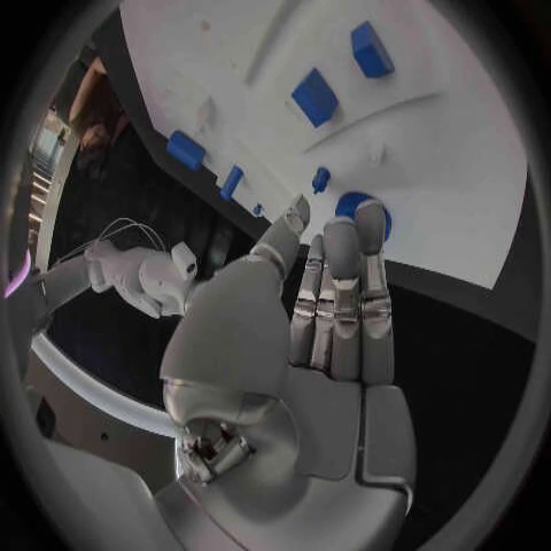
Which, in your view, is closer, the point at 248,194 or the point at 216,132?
the point at 216,132

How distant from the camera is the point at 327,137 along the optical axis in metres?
0.094

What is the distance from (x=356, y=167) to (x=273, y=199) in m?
0.150

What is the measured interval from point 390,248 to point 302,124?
15.9cm

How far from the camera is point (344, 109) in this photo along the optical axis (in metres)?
0.067

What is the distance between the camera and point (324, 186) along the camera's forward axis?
0.437 feet

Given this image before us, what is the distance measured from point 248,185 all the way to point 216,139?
72 mm

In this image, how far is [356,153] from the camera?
0.095 meters

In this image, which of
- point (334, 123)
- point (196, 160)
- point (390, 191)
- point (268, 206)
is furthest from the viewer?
point (268, 206)

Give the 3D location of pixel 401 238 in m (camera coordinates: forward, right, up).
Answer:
(0.139, 0.136, 0.032)

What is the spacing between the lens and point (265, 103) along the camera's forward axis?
0.310 ft

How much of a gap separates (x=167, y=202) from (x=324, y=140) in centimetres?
78.8

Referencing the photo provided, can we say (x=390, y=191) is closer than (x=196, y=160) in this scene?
Yes

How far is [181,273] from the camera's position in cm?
22.6

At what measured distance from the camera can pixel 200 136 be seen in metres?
0.177

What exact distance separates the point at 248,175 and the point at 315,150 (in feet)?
0.349

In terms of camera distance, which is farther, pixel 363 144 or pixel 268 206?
pixel 268 206

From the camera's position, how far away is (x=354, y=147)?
0.092 metres

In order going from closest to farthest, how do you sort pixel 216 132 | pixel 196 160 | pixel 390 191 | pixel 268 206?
pixel 390 191 → pixel 216 132 → pixel 196 160 → pixel 268 206

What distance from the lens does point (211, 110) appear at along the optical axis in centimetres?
12.5

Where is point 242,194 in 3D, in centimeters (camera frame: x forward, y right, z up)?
(26.3, -6.3, 11.5)

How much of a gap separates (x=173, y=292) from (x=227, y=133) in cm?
20.4

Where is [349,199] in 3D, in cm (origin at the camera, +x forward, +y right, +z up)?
(13.6, 6.9, 5.8)
